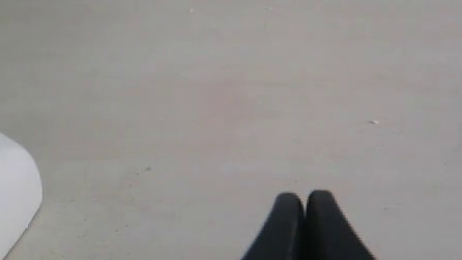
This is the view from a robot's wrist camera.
lateral correction for the white block at (1, 196) ... Left.
the white block at (1, 196) ahead of fingertips along the approach axis ... 17.3 cm.
